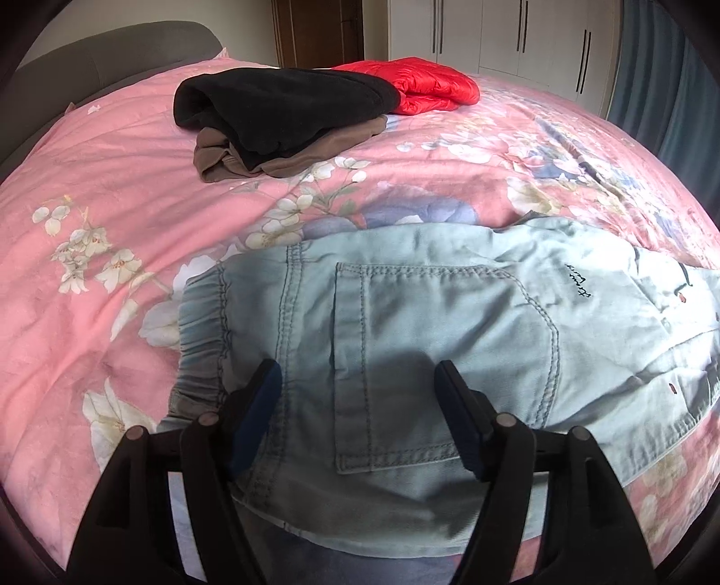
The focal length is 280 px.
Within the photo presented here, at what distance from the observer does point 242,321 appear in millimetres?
115

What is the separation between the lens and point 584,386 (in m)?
0.106

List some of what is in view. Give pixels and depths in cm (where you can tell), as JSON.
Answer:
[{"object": "grey headboard", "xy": [90, 76]}, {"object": "red puffy jacket", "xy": [423, 85], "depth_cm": 33.8}]

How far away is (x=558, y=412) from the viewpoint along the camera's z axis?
0.098m

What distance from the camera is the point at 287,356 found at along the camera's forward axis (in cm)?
11.6

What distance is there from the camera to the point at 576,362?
0.113 meters

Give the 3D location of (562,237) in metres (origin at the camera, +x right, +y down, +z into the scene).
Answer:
(0.160, -0.044, 0.172)

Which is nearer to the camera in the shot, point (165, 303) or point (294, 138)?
point (165, 303)

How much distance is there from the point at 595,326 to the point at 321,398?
17.0cm

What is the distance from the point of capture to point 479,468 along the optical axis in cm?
6.1

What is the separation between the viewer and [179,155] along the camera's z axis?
0.954ft

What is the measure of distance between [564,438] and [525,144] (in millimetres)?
430

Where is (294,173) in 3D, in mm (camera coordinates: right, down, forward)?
(-69, -125, 262)

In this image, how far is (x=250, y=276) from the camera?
128 millimetres

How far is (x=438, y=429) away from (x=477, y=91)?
0.561 metres

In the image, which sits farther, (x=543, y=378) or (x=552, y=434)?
(x=543, y=378)

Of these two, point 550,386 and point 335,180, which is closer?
point 550,386

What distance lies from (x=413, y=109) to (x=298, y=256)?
0.365m
